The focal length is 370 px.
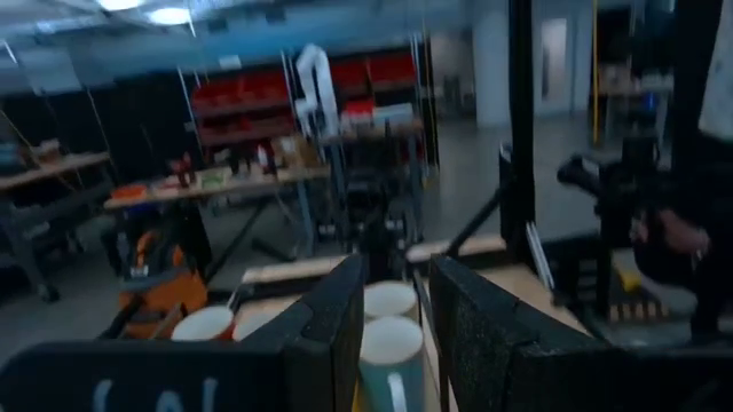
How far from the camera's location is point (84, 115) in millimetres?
4238

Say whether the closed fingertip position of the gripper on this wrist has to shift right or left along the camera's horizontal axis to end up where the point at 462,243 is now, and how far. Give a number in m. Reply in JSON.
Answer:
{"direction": "right", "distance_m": 0.223}

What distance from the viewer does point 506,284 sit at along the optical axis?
0.877m

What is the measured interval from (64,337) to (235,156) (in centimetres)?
194.7

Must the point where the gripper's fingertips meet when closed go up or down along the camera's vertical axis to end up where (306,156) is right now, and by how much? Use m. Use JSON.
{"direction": "up", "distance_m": 0.520}

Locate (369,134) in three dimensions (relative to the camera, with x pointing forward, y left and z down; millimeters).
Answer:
(3110, -1, -635)

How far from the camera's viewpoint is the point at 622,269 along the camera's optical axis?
0.927 meters

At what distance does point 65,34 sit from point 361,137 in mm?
4013

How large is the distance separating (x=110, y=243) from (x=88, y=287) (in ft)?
2.238

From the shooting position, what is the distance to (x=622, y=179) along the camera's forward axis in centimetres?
86.4

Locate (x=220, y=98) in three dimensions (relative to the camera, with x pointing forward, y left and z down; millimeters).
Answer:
(4393, 1770, -1325)

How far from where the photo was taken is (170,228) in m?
2.861

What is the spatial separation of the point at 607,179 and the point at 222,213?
4.811 metres

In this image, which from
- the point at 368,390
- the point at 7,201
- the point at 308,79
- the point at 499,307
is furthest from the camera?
the point at 7,201

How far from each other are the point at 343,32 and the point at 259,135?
1.696 meters

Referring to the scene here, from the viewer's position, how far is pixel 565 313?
748 mm

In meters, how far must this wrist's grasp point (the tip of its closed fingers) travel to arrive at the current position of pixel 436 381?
0.577

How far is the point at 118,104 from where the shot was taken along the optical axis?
428.2 centimetres

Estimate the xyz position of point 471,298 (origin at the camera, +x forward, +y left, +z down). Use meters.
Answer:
(0.077, -0.021, 0.018)

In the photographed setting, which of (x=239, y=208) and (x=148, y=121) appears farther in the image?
(x=239, y=208)

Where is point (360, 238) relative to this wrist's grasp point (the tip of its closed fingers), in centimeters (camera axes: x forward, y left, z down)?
(61.8, 2.8, 3.6)

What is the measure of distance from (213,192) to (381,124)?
1.530 metres

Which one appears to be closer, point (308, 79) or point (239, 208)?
point (308, 79)

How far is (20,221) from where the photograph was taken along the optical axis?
10.553 ft

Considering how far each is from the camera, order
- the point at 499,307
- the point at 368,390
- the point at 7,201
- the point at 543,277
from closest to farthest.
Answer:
the point at 499,307 → the point at 368,390 → the point at 543,277 → the point at 7,201

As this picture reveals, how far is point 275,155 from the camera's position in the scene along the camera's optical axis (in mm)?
3596

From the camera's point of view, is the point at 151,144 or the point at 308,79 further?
the point at 151,144
